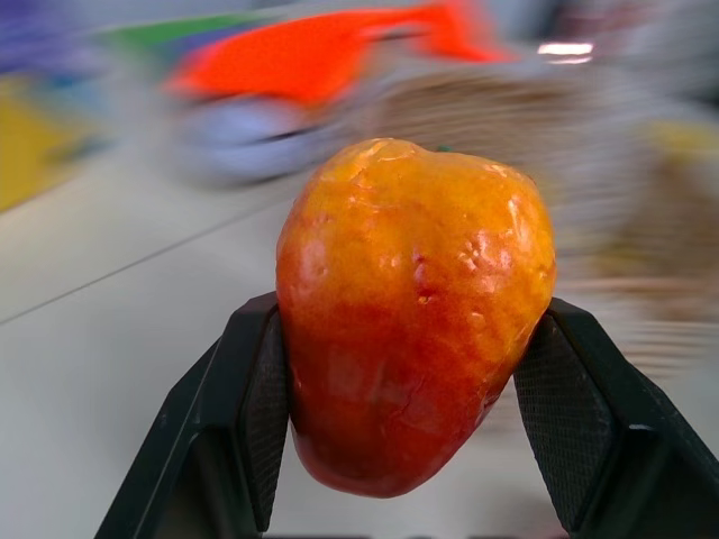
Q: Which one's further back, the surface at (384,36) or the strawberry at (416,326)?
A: The surface at (384,36)
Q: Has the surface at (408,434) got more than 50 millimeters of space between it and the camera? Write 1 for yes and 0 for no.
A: 1
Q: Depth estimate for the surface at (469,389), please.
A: Around 72 millimeters
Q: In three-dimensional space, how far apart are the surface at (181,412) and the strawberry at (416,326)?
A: Around 37 millimeters
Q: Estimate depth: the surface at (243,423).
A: Around 61 millimeters
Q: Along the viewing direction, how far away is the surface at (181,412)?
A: Around 63 millimeters
